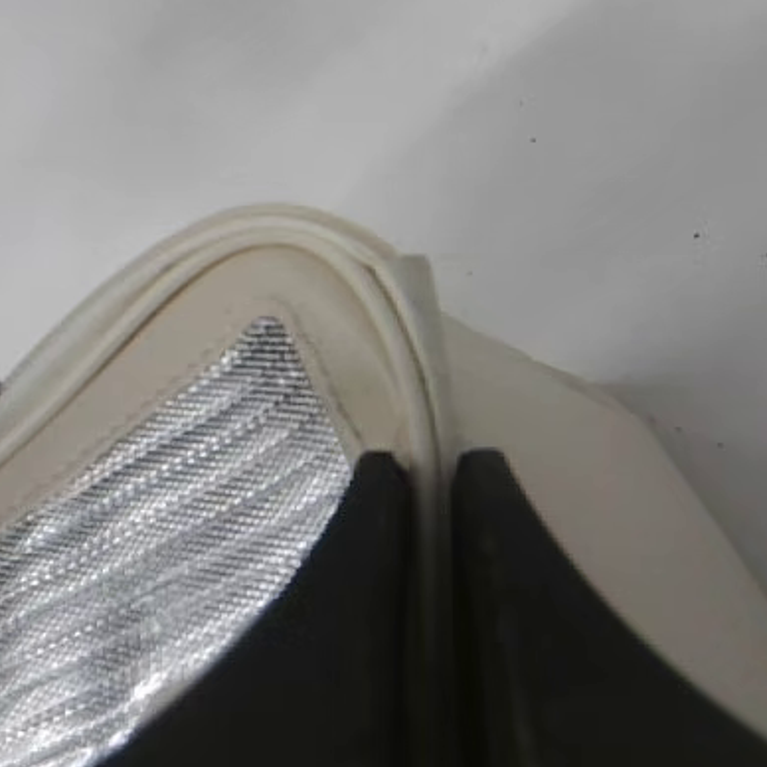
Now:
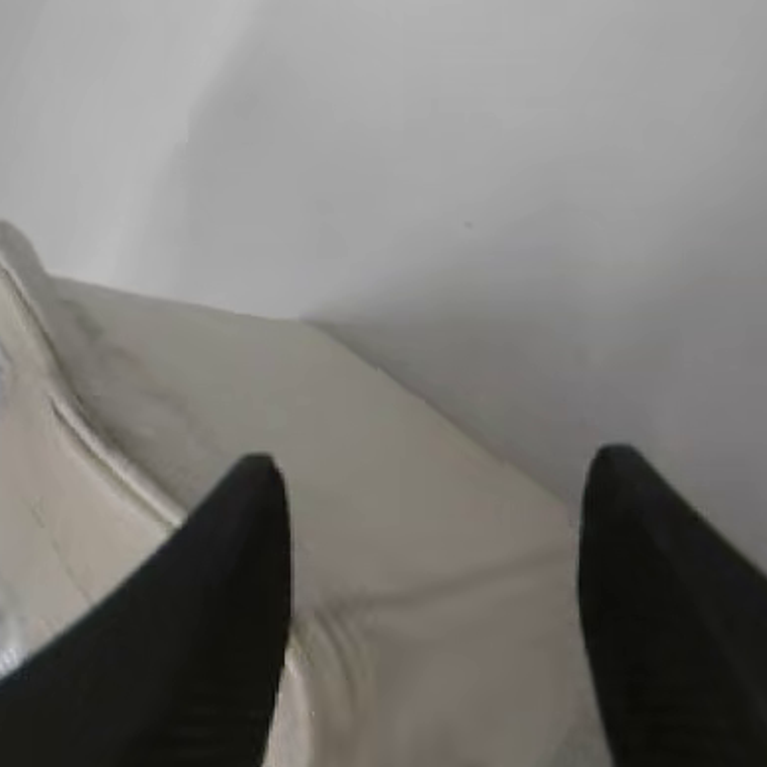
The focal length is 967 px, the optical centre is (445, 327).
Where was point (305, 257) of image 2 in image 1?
[660, 326]
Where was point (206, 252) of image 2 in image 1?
[511, 249]
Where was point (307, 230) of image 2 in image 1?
[677, 289]
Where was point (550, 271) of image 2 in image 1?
out of view
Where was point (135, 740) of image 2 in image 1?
on the gripper
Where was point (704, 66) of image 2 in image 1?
out of view
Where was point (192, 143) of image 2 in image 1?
[541, 94]
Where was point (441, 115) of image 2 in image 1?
out of view
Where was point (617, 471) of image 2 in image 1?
on the gripper
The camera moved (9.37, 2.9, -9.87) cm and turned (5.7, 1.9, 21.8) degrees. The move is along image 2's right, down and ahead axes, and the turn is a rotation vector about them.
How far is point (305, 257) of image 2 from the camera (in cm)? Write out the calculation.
Match in image 1: (660, 326)
Lens distortion: small
Corrected for the turn = (660, 326) rotated by (-5.7, -1.9, -21.8) degrees = (630, 346)
Parallax in x = 630 - 305 = 325 px
Pixels from centre = 630 - 445 = 185 px
Depth = (focal length * move right - pixels from centre * move ahead) / parallax = (967 * 9.37 - 185 * (-9.87)) / 325 = (9060.79 - (-1825.95)) / 325 = 10886.74 / 325 = 33.5 cm
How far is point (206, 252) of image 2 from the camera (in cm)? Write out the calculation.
Match in image 1: (511, 249)
Lens distortion: small
Corrected for the turn = (511, 249) rotated by (-5.7, -1.9, -21.8) degrees = (464, 330)
Parallax in x = 464 - 206 = 258 px
Pixels from centre = 464 - 445 = 19 px
Depth = (focal length * move right - pixels from centre * move ahead) / parallax = (967 * 9.37 - 19 * (-9.87)) / 258 = (9060.79 - (-187.53)) / 258 = 9248.32 / 258 = 35.8 cm
